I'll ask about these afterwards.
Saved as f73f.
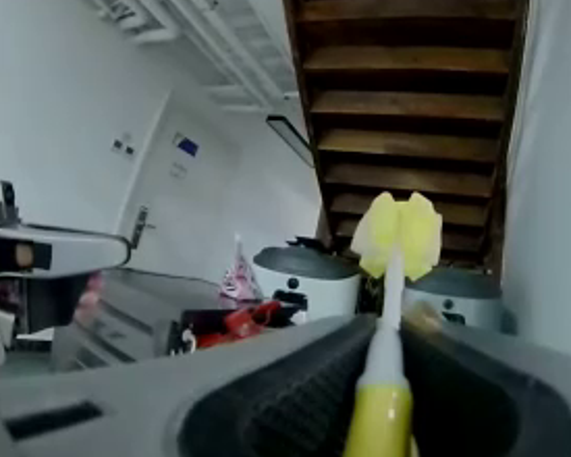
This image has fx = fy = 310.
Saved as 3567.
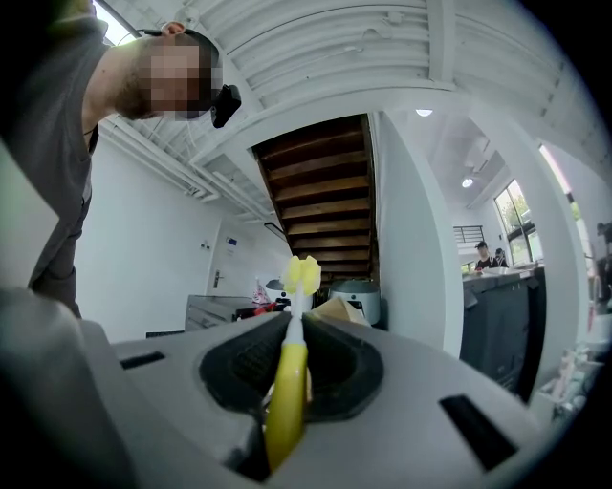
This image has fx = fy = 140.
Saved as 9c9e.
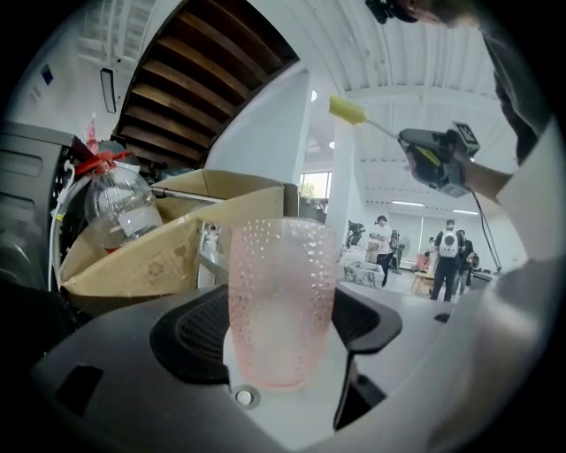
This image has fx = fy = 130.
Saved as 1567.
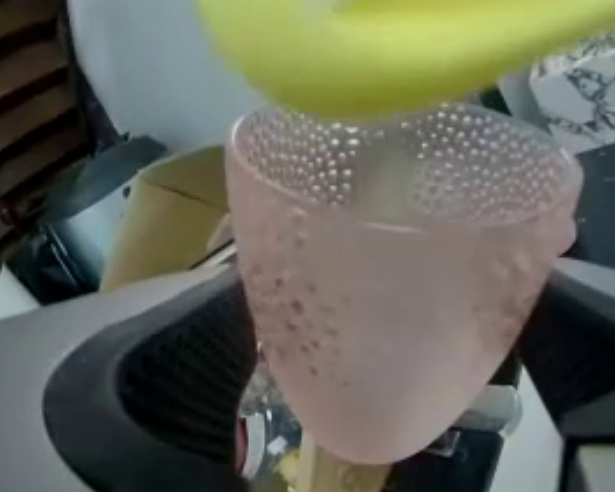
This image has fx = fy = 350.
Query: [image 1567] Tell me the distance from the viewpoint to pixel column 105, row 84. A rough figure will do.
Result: 1.7 metres, roughly.
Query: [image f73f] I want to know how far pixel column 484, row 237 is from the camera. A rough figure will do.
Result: I'd say 1.9 metres.
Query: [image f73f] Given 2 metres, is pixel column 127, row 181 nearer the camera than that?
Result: No.
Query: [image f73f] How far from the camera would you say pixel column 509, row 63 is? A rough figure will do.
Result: 1.1 metres.
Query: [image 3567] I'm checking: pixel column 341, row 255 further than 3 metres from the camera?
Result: No.
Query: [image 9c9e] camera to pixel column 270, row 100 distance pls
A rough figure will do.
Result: Pixel column 270, row 100 sits about 1.2 metres away.
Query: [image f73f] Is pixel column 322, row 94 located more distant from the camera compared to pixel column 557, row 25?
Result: Yes.
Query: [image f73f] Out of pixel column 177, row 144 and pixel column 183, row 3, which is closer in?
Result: Closer: pixel column 183, row 3
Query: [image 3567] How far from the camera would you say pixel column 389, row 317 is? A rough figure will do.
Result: 1.3 metres from the camera.
